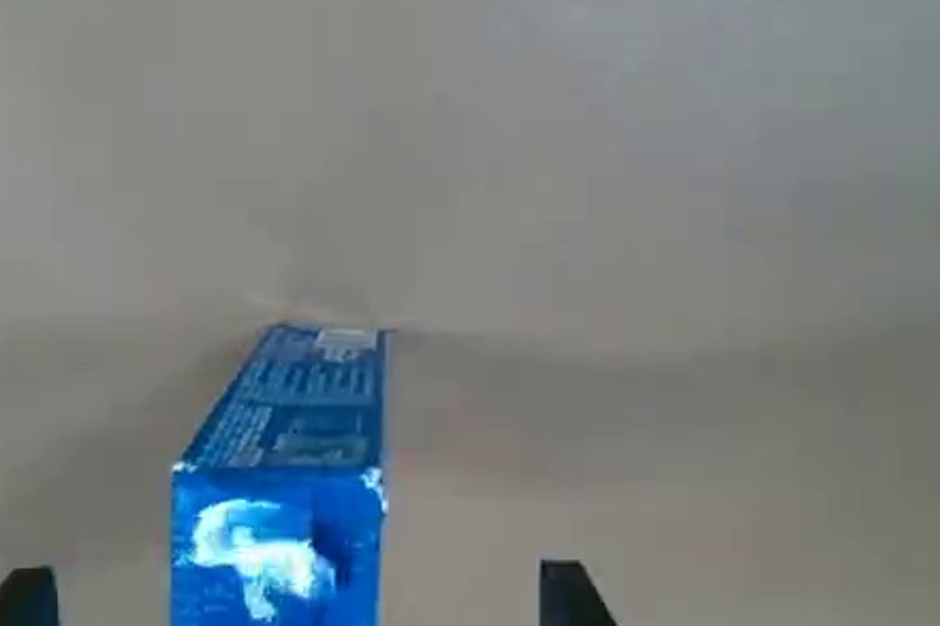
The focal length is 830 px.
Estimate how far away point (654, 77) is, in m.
0.36
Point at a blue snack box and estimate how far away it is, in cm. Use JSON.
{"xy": [283, 511], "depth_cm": 21.4}
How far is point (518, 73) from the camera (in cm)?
36.4
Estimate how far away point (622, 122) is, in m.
0.37
